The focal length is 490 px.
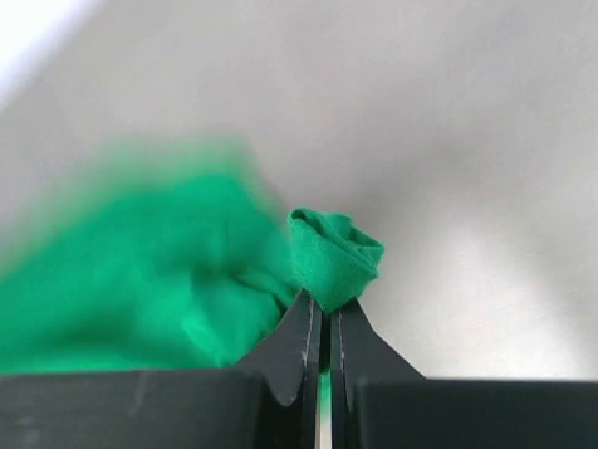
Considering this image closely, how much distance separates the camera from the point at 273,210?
0.383m

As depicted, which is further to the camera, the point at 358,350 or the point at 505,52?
the point at 505,52

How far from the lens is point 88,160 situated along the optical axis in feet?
1.530

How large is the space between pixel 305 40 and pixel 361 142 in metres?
0.085

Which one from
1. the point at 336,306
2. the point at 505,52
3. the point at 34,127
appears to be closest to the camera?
the point at 336,306

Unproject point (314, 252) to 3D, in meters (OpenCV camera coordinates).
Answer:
(0.004, 0.007, 0.129)

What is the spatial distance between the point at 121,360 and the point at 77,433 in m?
0.395

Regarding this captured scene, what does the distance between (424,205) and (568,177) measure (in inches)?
3.61

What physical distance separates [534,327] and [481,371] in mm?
47

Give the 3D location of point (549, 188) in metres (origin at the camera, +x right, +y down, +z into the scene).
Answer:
(0.156, -0.023, 0.296)

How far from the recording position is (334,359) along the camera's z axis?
0.092 m

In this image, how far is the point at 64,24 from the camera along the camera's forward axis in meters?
0.464

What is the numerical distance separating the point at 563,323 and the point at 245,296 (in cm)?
22.0

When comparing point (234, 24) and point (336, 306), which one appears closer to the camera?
point (336, 306)

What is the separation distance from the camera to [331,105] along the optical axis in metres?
0.355

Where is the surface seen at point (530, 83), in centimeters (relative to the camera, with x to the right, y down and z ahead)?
(14.3, -8.7, 29.5)

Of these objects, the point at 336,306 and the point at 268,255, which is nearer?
the point at 336,306

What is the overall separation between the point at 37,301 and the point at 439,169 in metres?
0.346

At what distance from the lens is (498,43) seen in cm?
30.1

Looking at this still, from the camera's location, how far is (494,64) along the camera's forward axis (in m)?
0.304

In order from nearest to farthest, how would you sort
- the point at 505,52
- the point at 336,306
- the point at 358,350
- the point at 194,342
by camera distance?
the point at 358,350
the point at 336,306
the point at 505,52
the point at 194,342

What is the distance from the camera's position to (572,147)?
0.288 m

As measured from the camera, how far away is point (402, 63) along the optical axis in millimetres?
330
